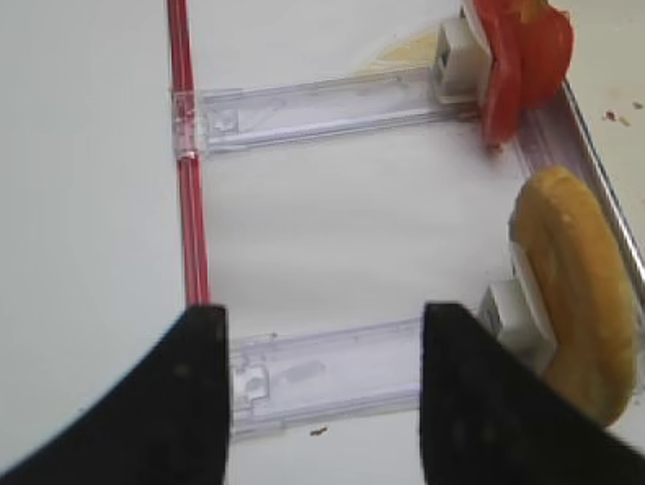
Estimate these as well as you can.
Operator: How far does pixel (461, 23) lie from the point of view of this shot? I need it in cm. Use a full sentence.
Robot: Relative to the camera, pixel (461, 23) sits at a depth of 36 centimeters.
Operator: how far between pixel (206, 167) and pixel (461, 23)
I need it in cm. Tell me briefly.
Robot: Straight-line distance, pixel (206, 167) to pixel (461, 23): 14 centimeters.
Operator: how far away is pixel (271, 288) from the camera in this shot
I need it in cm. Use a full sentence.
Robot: The distance between the camera and pixel (271, 288) comes out to 35 centimeters.
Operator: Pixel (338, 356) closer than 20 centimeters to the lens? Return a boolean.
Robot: false
